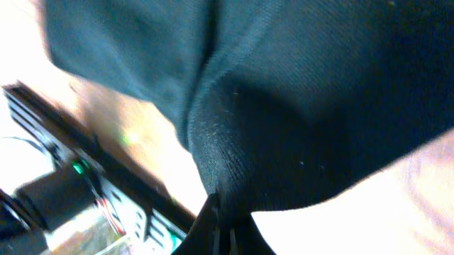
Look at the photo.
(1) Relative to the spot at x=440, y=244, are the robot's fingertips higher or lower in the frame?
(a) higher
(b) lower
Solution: (a)
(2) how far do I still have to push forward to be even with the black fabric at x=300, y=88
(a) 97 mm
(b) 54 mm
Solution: (b)
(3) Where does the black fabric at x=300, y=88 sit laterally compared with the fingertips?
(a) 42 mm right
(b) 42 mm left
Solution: (a)
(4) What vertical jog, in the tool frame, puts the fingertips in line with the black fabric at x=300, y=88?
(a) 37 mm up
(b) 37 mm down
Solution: (a)
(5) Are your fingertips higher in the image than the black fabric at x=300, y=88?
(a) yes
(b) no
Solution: (b)
